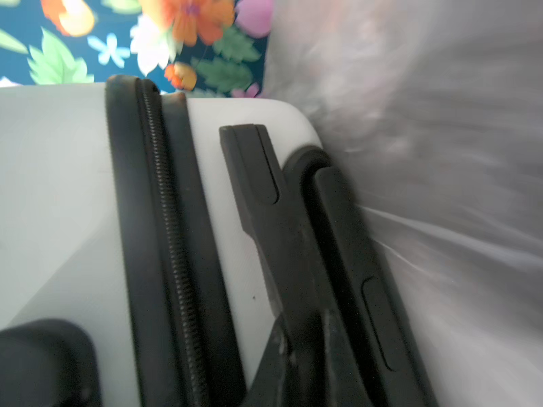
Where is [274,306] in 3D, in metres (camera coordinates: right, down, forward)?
(0.002, 0.040, 0.096)

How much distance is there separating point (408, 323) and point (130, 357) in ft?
0.430

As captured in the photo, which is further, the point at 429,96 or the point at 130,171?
the point at 130,171

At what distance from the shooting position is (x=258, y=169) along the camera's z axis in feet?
0.357

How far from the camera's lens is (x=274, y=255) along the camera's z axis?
96 millimetres

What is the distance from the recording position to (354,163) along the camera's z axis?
14.0 centimetres

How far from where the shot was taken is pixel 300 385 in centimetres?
7.6

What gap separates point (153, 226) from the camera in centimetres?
9.9

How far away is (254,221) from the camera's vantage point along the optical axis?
0.326ft

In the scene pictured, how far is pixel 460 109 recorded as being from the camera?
73mm

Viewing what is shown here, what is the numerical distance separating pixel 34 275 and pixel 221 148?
0.272 ft

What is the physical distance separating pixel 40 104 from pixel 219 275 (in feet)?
0.361

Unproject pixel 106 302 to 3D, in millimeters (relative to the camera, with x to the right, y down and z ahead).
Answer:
(-62, 35, 97)

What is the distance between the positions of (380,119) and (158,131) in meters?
0.108

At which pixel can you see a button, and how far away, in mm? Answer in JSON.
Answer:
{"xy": [380, 326], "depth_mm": 102}

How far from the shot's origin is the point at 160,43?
0.849 ft

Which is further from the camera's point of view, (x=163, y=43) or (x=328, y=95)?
(x=163, y=43)

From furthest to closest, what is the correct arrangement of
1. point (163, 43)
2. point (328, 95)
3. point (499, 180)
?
1. point (163, 43)
2. point (328, 95)
3. point (499, 180)

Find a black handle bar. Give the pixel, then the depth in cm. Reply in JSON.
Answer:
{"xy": [279, 229], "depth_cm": 10.1}
